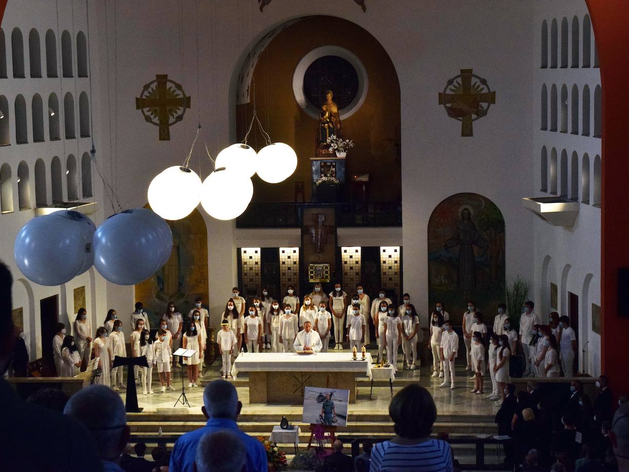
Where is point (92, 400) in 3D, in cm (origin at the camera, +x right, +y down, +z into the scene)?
(-81, 60, 342)

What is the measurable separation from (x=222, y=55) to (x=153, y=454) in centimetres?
1413

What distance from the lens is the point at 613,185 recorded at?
12.7 metres

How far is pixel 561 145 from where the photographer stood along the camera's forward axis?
2047 centimetres

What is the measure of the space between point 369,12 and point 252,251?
6.64m

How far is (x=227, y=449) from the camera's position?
4.05 meters

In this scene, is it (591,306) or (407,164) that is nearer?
(591,306)

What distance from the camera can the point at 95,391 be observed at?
3.48 m

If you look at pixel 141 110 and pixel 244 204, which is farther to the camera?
pixel 141 110

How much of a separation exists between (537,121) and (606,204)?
392 inches

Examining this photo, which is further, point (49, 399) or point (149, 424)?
point (149, 424)

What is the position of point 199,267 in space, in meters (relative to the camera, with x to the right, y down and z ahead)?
(-2.89, 0.78, 23.44)

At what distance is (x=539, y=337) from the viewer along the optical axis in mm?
18567

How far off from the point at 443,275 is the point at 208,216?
598cm

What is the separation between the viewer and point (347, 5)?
22901 mm

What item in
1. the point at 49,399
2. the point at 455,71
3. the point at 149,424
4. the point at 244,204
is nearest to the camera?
the point at 49,399

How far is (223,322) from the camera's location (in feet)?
67.2

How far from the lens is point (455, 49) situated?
895 inches

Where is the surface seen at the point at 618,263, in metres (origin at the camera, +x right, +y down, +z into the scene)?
(4.16, 0.37, 12.90)

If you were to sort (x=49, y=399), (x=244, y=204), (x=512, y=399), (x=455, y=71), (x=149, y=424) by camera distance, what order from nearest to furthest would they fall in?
(x=49, y=399)
(x=244, y=204)
(x=512, y=399)
(x=149, y=424)
(x=455, y=71)

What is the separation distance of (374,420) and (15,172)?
28.6 ft

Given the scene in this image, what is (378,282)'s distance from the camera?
2413 centimetres

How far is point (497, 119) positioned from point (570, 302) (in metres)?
5.25
